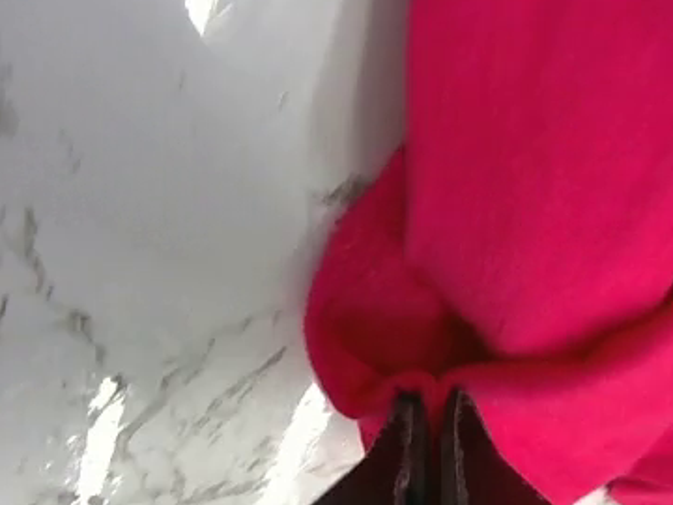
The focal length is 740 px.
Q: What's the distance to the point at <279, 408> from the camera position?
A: The point at <279, 408> is at a depth of 15.3 cm.
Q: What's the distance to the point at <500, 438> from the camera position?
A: The point at <500, 438> is at a depth of 15.3 cm.
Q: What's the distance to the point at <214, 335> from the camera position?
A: The point at <214, 335> is at a depth of 13.5 cm.
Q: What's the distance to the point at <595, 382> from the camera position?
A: The point at <595, 382> is at a depth of 14.5 cm.
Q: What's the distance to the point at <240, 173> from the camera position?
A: The point at <240, 173> is at a depth of 11.9 cm.
